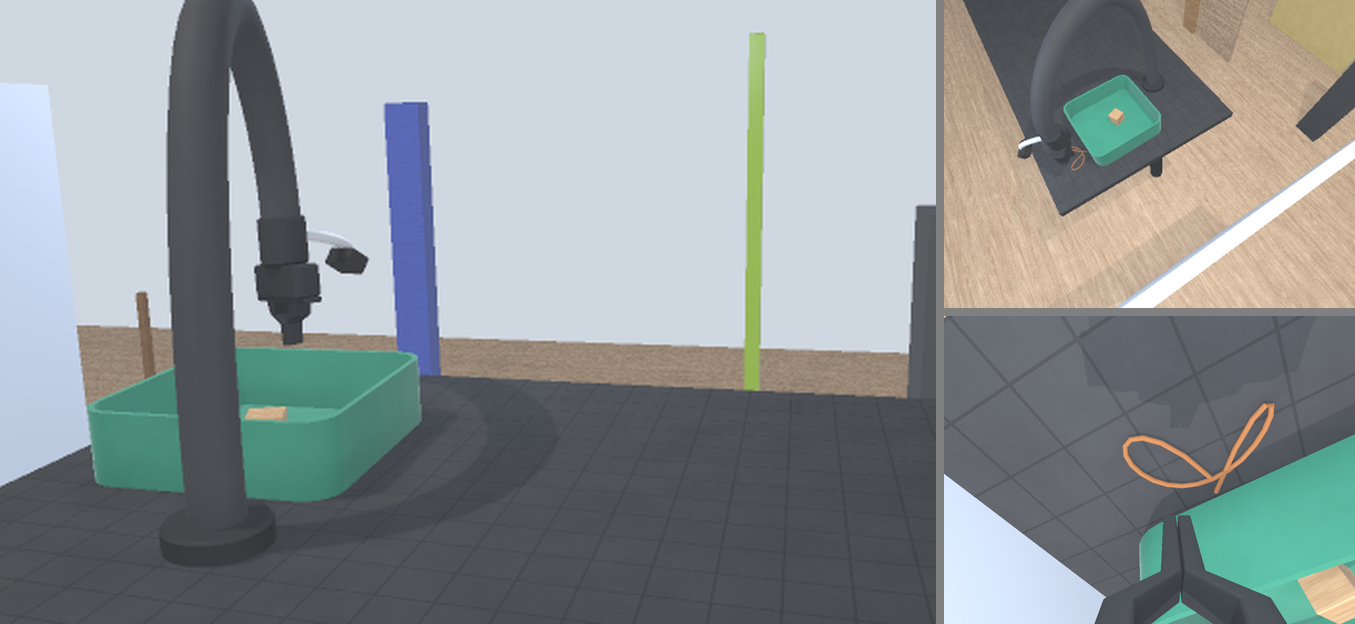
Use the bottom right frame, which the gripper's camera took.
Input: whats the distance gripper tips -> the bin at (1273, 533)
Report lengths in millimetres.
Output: Distance is 69mm.
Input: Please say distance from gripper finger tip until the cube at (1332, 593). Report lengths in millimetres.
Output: Close to 199mm.
